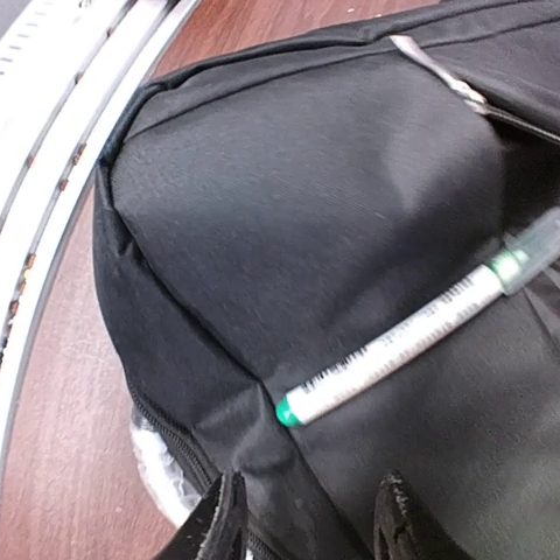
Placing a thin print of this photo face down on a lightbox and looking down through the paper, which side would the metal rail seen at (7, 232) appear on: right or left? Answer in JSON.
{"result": "right"}
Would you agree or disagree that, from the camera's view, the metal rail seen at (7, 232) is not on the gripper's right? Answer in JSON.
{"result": "agree"}
